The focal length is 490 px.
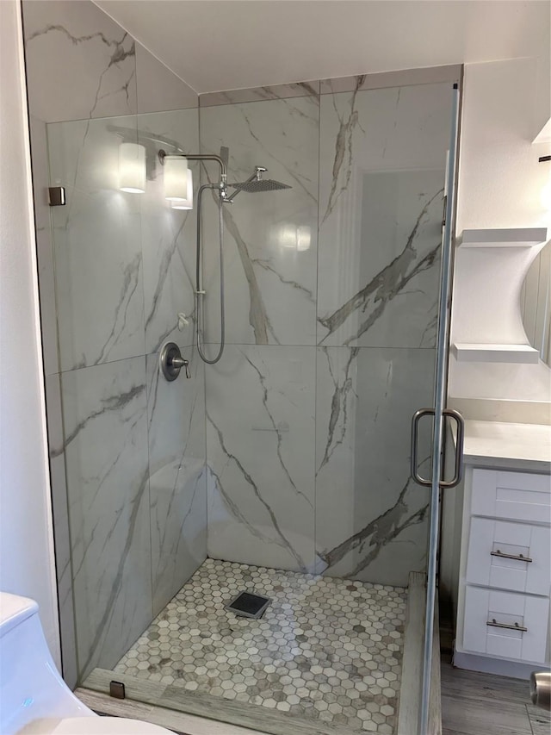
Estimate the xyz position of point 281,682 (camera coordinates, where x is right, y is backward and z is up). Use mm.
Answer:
(24, -1775, -1149)

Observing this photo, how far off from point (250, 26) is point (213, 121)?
0.51m

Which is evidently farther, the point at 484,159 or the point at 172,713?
the point at 484,159

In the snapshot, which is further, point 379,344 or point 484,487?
point 379,344

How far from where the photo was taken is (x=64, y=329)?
1614 mm

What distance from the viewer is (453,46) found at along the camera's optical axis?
6.19 ft

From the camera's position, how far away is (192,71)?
210 centimetres

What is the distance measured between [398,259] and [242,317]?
73 centimetres

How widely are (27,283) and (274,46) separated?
4.28 ft

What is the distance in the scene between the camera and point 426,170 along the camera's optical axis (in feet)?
6.28

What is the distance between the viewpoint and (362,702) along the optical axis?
167 centimetres

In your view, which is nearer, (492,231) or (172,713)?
(172,713)

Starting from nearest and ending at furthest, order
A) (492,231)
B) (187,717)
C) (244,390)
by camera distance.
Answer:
1. (187,717)
2. (492,231)
3. (244,390)

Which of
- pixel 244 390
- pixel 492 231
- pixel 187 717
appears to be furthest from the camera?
pixel 244 390

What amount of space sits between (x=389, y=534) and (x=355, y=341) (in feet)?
2.98

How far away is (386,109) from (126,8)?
1044 millimetres

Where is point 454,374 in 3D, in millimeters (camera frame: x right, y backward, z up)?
(825, -2242, -32)

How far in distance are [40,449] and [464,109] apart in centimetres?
216

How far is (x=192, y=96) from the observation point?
2.25 metres

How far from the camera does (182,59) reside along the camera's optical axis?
6.57 feet

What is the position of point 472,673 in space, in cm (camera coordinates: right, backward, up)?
(77, -190, -120)

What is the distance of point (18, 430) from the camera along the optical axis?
1.46 meters

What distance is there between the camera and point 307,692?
5.66 ft
